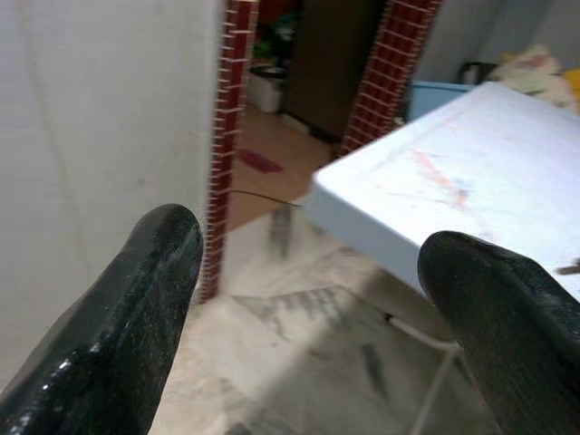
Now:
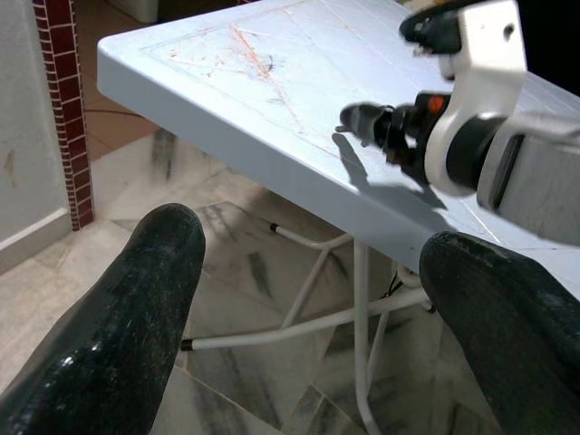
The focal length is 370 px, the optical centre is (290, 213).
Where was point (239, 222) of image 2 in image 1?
[352, 308]
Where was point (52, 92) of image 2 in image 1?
[212, 185]
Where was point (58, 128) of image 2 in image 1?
[209, 214]
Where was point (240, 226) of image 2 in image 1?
[353, 313]
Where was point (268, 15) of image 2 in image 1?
[438, 132]
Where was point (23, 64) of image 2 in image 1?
[194, 163]
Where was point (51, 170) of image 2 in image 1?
hidden
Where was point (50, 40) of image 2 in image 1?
[221, 144]
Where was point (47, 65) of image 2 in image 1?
[214, 164]
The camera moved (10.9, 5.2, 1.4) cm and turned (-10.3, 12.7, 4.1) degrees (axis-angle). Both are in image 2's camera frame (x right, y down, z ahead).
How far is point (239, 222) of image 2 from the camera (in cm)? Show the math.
Match in image 1: (352, 308)
Lens distortion: small
With the camera's turn undone = (352, 308) rotated by (10.3, -12.7, -4.1) degrees = (273, 237)
Parallax in x = 273 − 239 = 34 px
Pixels from centre = 273 − 290 = -17 px
Depth = (focal length × move right − pixels from centre × move ahead) ÷ parallax = (370 × 10.9 − (-17) × 1.4) ÷ 34 = (4033 − (-23.8)) ÷ 34 = 4056.8 ÷ 34 = 119.3 cm
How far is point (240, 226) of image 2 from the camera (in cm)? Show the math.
Match in image 1: (353, 313)
Lens distortion: small
With the camera's turn undone = (353, 313) rotated by (10.3, -12.7, -4.1) degrees = (274, 242)
Parallax in x = 274 − 240 = 34 px
Pixels from centre = 274 − 290 = -16 px
Depth = (focal length × move right − pixels from centre × move ahead) ÷ parallax = (370 × 10.9 − (-16) × 1.4) ÷ 34 = (4033 − (-22.4)) ÷ 34 = 4055.4 ÷ 34 = 119.3 cm
